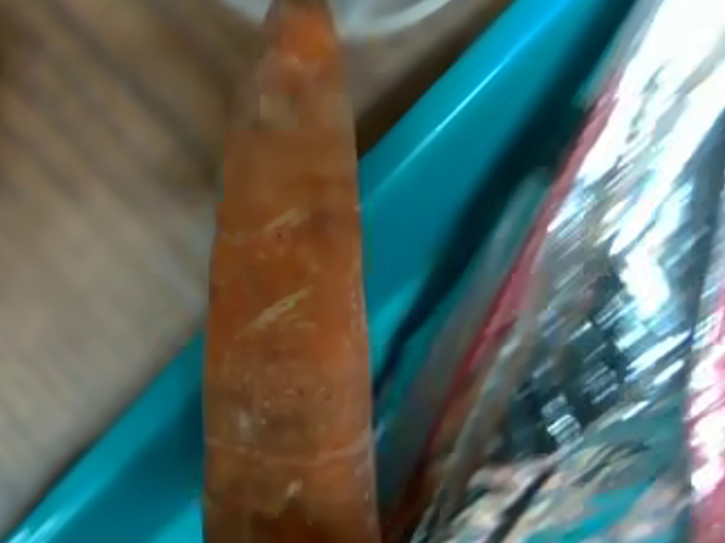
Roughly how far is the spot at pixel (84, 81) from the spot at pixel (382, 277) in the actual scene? Approx. 5.0 centimetres
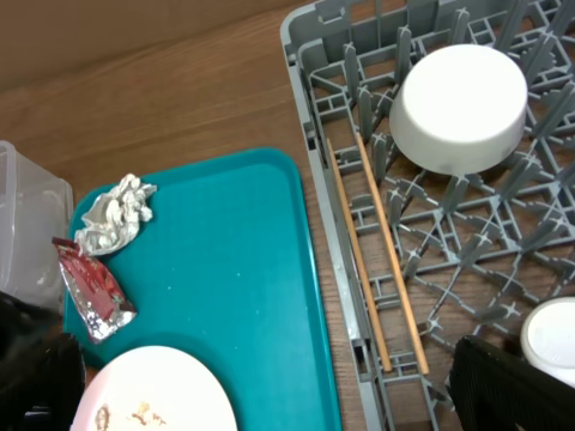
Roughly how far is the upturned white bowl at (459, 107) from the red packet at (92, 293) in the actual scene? Approx. 41.6 centimetres
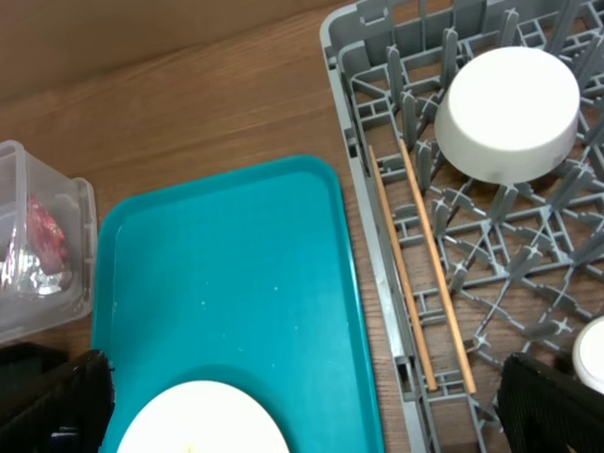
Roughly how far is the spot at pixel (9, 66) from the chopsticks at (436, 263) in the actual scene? Approx. 66.7 centimetres
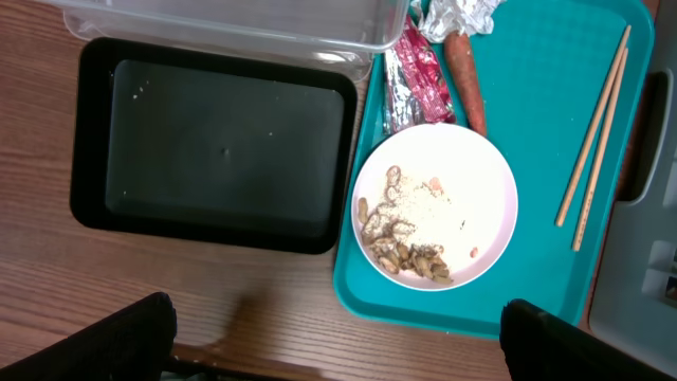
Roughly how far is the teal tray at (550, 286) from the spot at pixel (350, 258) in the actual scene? Approx. 24.9 centimetres
